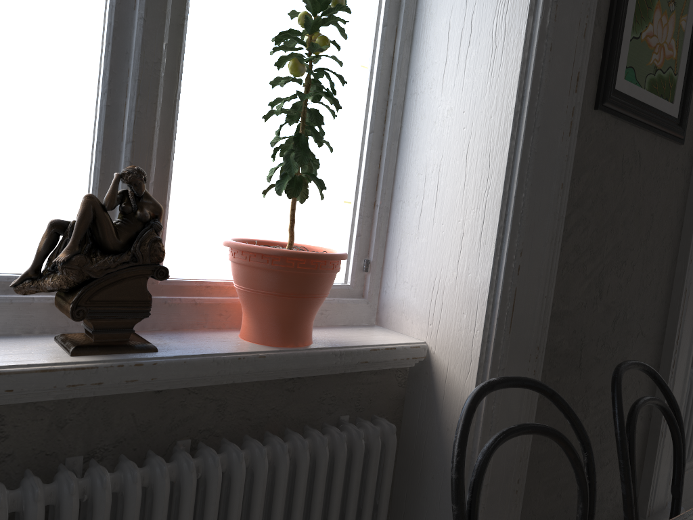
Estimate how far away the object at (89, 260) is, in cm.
104.8
